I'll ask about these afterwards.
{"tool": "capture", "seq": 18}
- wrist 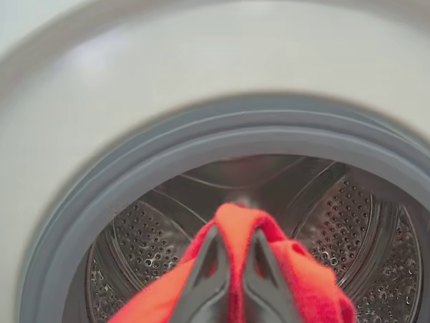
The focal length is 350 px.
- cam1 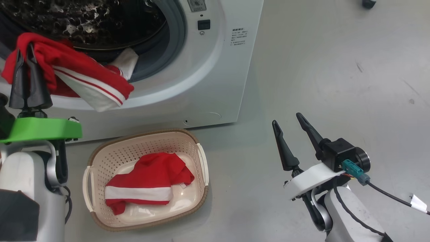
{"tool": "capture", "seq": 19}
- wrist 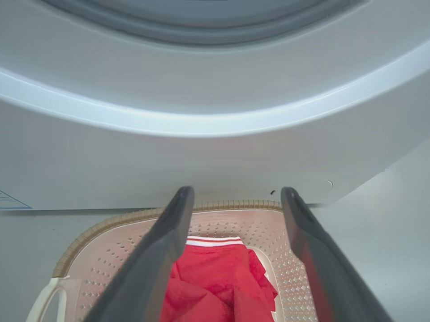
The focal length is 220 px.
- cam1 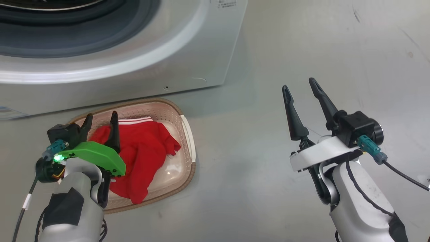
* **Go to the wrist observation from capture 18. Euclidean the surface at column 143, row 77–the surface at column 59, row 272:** 115 mm
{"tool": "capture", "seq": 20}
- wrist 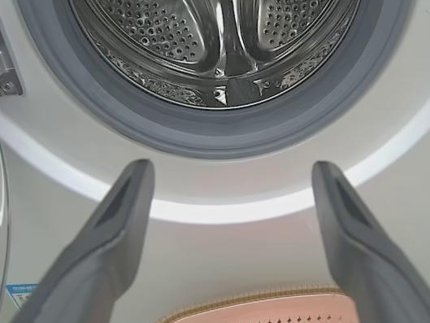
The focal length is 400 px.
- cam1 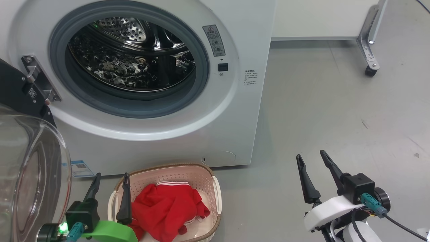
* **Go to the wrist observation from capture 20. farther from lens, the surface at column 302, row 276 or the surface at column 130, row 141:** the surface at column 302, row 276
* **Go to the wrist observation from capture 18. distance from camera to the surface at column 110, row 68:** 171 mm
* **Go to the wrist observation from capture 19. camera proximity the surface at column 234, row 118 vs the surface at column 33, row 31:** the surface at column 33, row 31
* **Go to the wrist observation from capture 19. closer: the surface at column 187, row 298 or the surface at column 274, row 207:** the surface at column 187, row 298
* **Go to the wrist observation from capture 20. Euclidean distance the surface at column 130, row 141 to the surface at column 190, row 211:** 101 mm
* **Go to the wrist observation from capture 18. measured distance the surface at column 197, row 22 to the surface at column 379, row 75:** 93 mm
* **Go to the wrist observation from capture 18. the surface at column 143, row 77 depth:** 171 mm
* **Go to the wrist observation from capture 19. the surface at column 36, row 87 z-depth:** 172 mm
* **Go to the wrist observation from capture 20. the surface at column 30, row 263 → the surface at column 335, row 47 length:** 407 mm
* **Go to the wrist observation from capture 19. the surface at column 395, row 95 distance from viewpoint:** 172 mm
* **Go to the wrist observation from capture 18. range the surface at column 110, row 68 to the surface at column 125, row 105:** 18 mm
